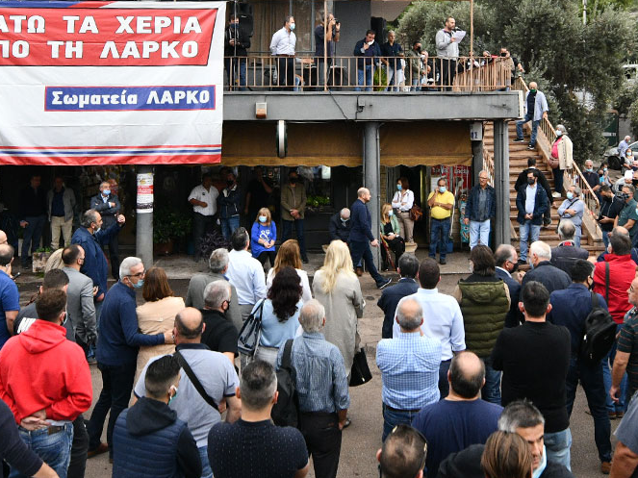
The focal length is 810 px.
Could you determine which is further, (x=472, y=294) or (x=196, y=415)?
(x=472, y=294)

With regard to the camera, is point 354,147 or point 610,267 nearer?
point 610,267

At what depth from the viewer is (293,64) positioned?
53.2 feet

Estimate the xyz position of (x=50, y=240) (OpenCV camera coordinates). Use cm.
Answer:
(-537, 1, 1708)

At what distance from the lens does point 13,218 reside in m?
18.3

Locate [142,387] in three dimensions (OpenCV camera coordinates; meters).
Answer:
(-1.00, 0.85, 4.87)

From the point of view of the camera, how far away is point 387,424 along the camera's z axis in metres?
5.85

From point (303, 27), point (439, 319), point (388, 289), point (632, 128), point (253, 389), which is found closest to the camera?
point (253, 389)

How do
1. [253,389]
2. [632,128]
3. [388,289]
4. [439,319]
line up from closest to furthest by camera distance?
1. [253,389]
2. [439,319]
3. [388,289]
4. [632,128]

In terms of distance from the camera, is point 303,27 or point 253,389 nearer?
point 253,389

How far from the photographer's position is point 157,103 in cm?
1490

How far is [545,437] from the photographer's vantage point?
5.53 meters

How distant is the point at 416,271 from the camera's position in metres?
7.10

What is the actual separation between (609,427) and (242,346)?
10.3ft

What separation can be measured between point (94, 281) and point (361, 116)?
7.15m

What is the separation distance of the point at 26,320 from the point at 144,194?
980 cm

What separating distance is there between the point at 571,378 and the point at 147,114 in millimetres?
10321

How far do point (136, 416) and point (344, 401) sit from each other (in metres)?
1.49

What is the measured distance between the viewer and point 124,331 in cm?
650

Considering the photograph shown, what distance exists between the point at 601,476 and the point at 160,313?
382 centimetres

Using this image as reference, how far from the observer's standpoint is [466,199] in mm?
16746

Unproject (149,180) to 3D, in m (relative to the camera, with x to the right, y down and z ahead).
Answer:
(-3.08, -1.10, 15.30)

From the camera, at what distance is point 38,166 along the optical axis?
1684 centimetres
